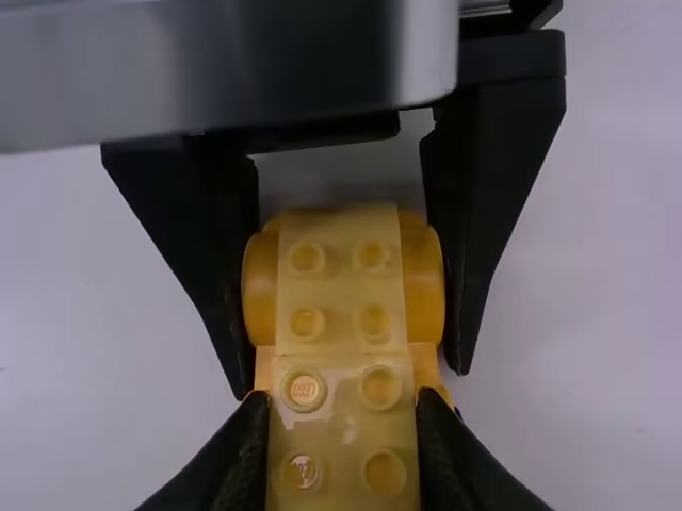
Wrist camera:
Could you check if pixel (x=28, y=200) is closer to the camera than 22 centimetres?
Yes.
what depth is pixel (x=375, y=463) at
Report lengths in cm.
8.4 centimetres.
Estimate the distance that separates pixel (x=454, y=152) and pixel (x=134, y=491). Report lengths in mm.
137 millimetres.
